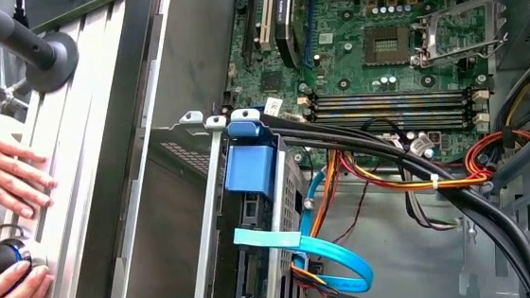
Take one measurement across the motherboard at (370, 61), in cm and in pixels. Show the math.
Real size ~ 24.5 cm
Opposite edges: (231, 51), (488, 70)
Apparent size = sqrt((488 - 231)**2 + (70 - 51)**2) = 258 px
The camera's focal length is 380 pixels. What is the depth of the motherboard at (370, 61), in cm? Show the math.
Depth = focal length * real size / apparent size = 380 * 24.5 / 258 = 36.1 cm
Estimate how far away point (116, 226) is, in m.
0.206
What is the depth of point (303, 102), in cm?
34.1
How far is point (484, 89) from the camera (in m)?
0.312
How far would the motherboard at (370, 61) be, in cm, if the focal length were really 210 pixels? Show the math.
Depth = focal length * real size / apparent size = 210 * 24.5 / 258 = 19.9 cm
